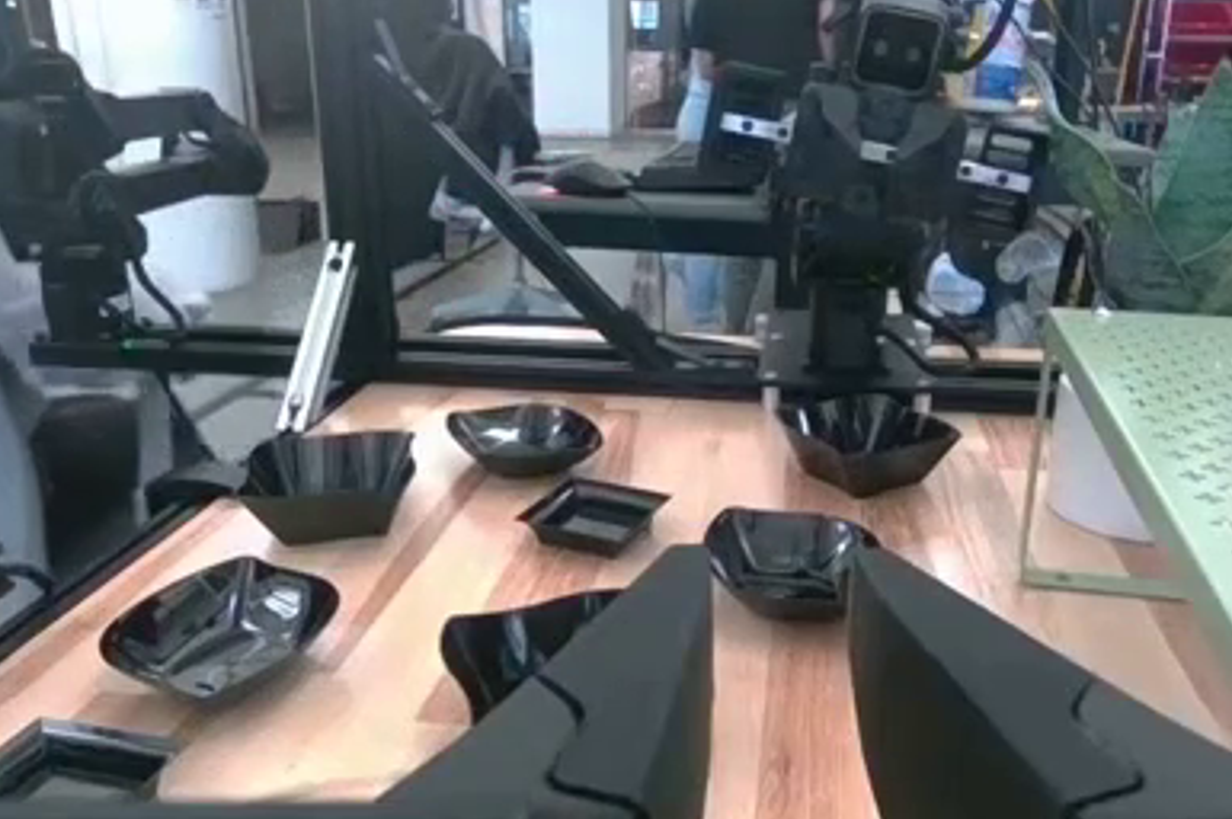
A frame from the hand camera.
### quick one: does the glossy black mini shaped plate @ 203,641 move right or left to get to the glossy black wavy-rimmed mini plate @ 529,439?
right

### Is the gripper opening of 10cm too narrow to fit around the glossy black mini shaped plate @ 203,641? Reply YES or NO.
NO

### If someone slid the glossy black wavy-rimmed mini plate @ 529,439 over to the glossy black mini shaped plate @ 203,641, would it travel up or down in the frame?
down

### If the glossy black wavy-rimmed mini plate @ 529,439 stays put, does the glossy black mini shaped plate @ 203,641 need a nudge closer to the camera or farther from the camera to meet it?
farther

